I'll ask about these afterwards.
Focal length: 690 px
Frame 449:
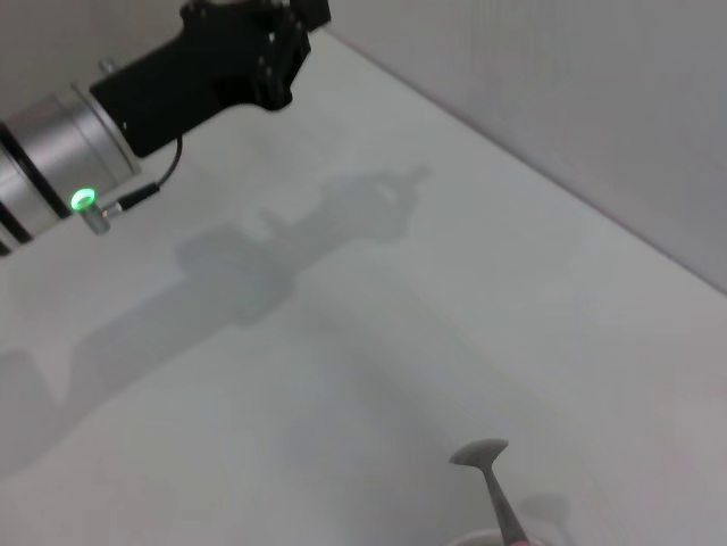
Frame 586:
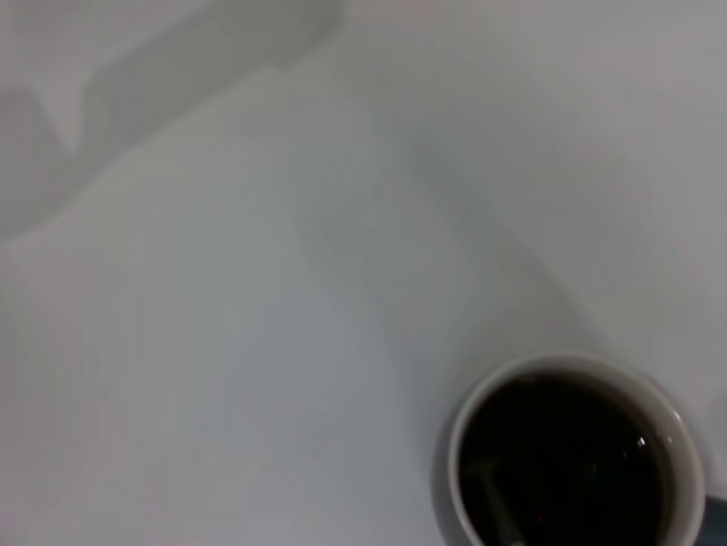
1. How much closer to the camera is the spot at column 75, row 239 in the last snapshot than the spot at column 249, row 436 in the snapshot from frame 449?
5.8 centimeters
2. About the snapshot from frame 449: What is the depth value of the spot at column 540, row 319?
47.0 centimeters
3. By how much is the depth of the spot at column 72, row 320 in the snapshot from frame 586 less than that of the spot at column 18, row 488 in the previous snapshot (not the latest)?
6.2 centimeters
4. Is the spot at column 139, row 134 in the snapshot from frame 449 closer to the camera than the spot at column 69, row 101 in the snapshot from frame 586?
yes
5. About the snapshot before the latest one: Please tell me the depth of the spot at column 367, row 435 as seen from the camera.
42.1 centimeters
